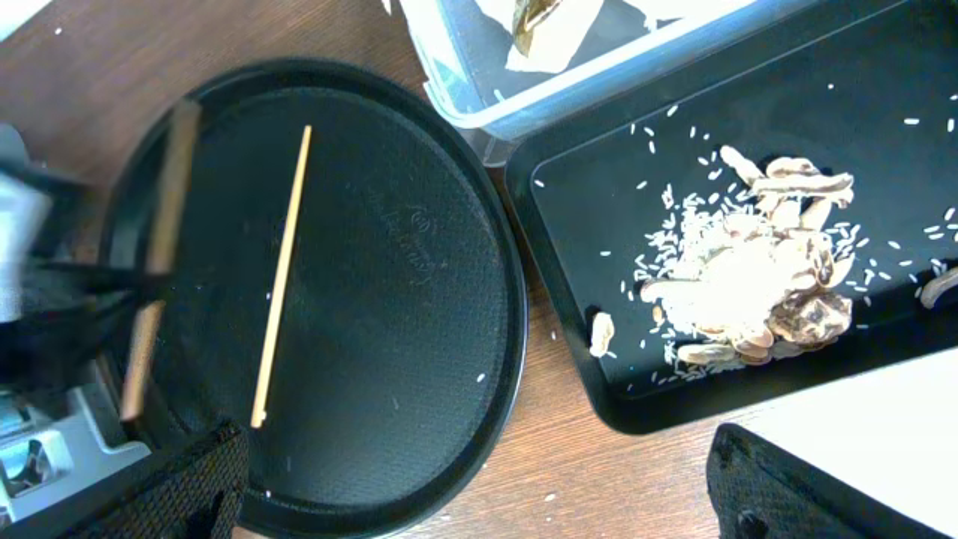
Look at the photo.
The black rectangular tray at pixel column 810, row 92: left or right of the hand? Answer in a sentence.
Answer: With respect to the fingers, the black rectangular tray at pixel column 810, row 92 is located on the right.
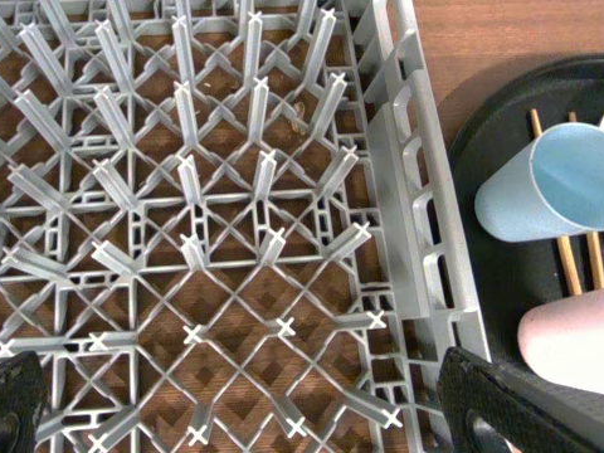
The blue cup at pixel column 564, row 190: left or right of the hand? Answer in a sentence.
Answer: With respect to the fingers, the blue cup at pixel column 564, row 190 is located on the right.
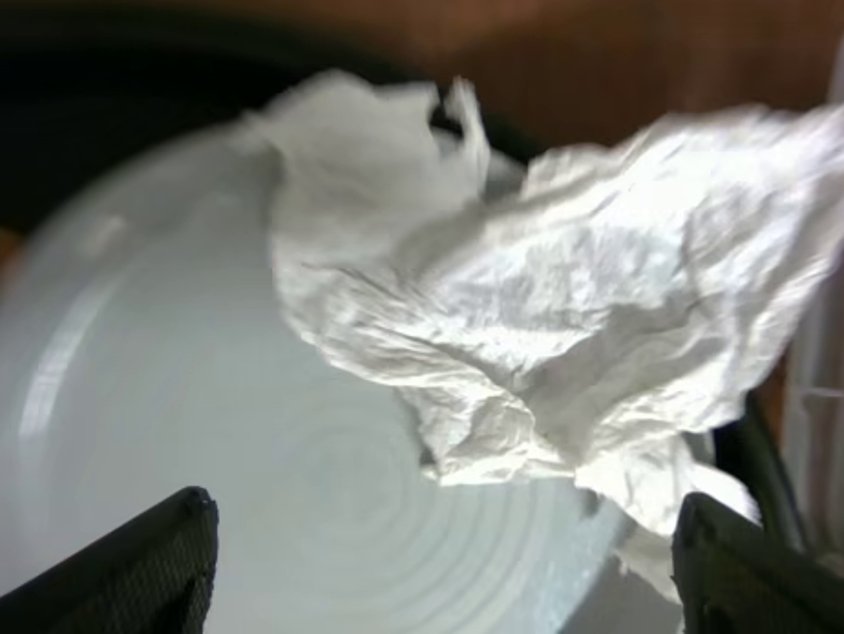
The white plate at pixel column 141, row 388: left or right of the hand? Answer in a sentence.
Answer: With respect to the fingers, the white plate at pixel column 141, row 388 is located on the left.
